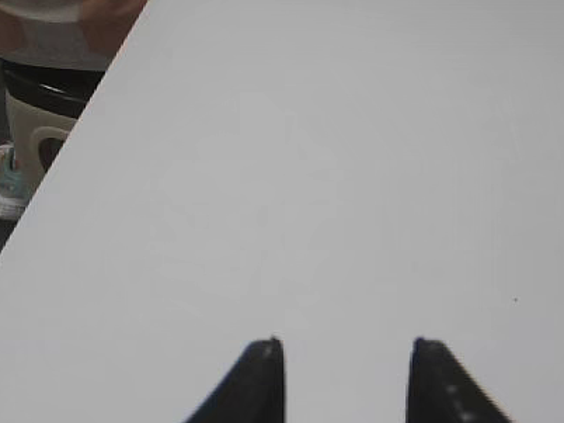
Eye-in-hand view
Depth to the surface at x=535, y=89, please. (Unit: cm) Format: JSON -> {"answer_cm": 54.5}
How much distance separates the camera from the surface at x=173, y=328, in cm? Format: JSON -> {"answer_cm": 40.9}
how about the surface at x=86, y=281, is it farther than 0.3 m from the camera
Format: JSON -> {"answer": true}
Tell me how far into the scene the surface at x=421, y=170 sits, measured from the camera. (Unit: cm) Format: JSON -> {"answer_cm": 48.9}
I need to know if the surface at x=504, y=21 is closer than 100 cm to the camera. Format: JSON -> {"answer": true}
